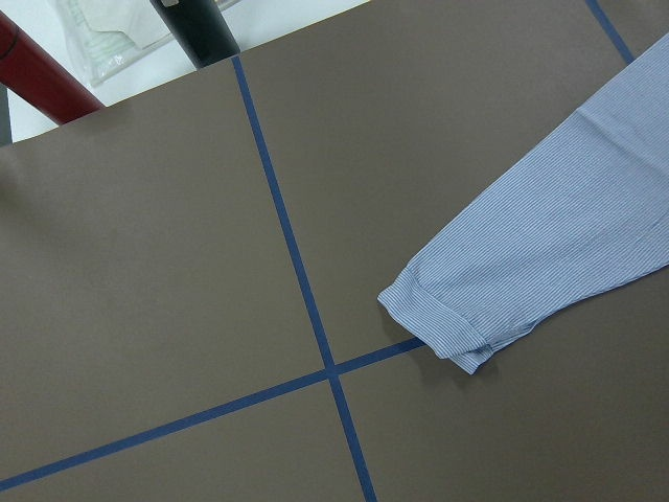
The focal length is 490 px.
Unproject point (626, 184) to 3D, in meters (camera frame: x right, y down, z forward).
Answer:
(0.284, -0.067, 0.472)

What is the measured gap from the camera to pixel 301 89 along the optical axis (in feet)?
1.86

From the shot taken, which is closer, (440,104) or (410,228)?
(410,228)

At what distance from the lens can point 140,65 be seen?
737mm

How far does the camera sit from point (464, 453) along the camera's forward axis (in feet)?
1.42

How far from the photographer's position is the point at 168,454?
0.47 metres

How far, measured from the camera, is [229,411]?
0.48m

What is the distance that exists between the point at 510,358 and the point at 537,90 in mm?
284

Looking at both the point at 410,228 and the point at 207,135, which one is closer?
the point at 410,228

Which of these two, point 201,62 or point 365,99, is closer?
point 365,99

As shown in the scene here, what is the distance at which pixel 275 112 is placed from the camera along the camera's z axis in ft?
1.85

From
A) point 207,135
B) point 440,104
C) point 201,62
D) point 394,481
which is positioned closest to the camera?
point 394,481

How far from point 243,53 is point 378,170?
9.19 inches

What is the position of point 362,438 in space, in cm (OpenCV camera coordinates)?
(2.5, 17.1, 44.9)

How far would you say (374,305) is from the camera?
1.579 ft

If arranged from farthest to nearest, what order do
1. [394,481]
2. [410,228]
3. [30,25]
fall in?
[30,25] → [410,228] → [394,481]

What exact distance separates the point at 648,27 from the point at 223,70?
0.48m

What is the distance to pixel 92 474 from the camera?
48.1 centimetres

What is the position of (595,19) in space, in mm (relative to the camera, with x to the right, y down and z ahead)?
(284, -256, 529)

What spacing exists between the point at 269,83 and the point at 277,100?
0.091 feet

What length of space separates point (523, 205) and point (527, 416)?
200 mm

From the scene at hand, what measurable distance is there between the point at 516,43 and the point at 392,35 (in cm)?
13.9

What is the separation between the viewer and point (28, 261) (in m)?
0.56
